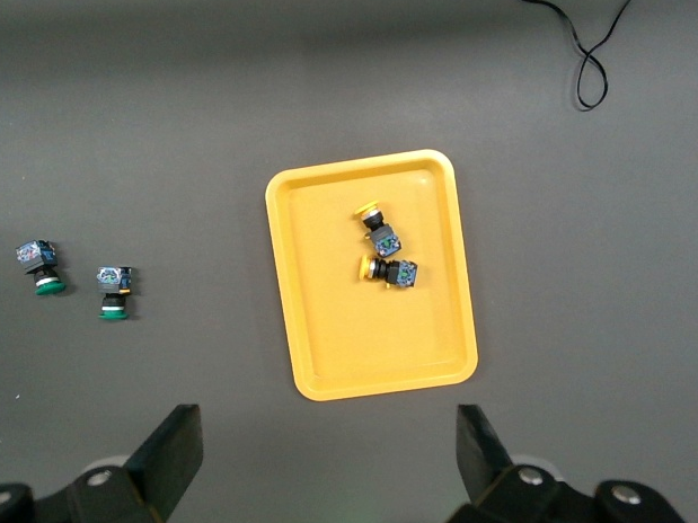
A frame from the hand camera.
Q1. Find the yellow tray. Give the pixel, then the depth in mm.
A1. [324, 333], 654 mm

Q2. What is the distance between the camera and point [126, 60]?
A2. Around 639 mm.

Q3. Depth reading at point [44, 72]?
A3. Around 646 mm.

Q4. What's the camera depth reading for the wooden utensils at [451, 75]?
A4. I can't see the wooden utensils here.

